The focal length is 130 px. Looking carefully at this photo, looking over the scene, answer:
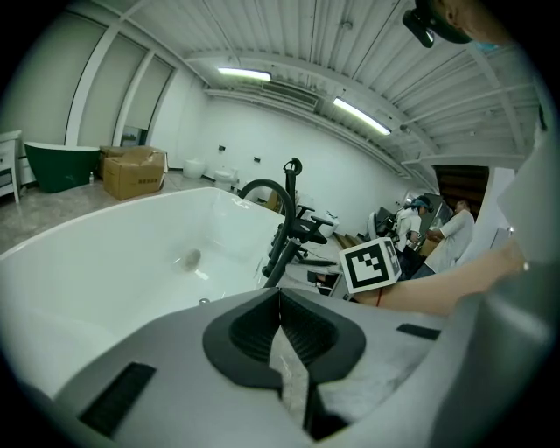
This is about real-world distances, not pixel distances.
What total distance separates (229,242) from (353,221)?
3.547 m

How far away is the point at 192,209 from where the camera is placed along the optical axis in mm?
836

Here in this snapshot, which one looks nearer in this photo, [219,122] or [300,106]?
[300,106]

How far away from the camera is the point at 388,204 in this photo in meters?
3.236

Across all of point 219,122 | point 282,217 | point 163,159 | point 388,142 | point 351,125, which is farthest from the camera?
point 219,122

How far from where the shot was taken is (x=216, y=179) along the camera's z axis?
9.724ft

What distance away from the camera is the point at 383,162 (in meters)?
2.782

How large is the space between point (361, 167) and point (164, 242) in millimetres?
4130

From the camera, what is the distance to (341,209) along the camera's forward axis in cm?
347.4

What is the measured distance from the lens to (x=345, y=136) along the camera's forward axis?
262.0 centimetres

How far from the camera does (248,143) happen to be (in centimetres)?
319.4

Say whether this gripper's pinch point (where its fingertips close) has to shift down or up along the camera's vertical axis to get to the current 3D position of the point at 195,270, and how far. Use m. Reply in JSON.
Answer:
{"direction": "down", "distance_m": 0.261}

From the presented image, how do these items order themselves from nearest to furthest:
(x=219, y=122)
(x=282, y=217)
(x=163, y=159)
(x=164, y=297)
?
(x=164, y=297)
(x=282, y=217)
(x=163, y=159)
(x=219, y=122)

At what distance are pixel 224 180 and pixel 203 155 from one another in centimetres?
134.0

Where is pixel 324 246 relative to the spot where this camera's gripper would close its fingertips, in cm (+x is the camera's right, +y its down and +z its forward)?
(90.0, 39.4, 244.5)

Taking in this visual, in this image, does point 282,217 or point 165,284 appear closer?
point 165,284

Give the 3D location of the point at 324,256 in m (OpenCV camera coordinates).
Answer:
(0.762, 0.552, 2.127)

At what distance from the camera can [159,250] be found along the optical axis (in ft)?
1.989

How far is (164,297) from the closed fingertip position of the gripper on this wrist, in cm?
83.9

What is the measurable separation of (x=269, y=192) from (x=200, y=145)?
101.05 inches

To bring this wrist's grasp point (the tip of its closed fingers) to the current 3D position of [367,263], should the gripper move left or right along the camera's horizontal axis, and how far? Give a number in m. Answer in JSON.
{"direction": "right", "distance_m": 0.114}

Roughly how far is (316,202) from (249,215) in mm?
2796

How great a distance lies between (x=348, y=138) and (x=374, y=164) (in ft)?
3.569

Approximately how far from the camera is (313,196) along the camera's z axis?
11.369 feet

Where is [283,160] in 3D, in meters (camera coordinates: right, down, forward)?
(0.131, -1.665, 3.257)

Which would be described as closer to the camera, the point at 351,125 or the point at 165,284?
the point at 165,284

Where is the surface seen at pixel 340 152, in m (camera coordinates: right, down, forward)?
(1.617, -1.872, 3.029)
